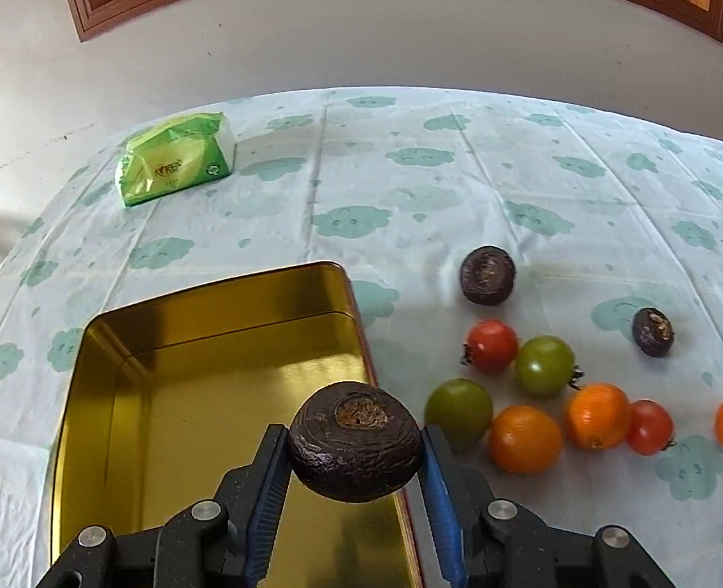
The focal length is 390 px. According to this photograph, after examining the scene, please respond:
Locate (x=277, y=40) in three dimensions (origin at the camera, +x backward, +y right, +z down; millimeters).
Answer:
(-699, -174, -546)

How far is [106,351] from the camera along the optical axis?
0.727 feet

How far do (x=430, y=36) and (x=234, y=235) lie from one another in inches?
25.39

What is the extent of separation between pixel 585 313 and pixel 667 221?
20.7 cm

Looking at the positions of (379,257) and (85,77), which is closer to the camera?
(379,257)

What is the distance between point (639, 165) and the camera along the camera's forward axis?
0.403 meters

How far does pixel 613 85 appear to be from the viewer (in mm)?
676

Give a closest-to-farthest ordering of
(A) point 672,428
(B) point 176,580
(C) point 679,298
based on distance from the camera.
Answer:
1. (B) point 176,580
2. (A) point 672,428
3. (C) point 679,298

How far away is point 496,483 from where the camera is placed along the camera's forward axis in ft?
0.589

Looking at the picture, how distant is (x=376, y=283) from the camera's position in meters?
0.281

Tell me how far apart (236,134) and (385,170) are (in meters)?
0.236

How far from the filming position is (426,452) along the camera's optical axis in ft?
0.331

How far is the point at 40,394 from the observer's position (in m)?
0.232

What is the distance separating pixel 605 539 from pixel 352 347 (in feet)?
0.641

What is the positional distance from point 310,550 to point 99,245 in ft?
1.211

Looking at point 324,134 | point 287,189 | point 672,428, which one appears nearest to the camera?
point 672,428

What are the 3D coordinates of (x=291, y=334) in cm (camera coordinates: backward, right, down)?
(-25.4, -4.6, 2.6)

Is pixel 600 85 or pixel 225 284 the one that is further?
pixel 600 85

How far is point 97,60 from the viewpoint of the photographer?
68.4 centimetres

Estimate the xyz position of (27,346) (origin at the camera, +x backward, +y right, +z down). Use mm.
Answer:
(-268, -314, 39)

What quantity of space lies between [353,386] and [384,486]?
3.4cm

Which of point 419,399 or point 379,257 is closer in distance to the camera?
point 419,399

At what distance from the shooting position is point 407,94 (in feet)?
1.781
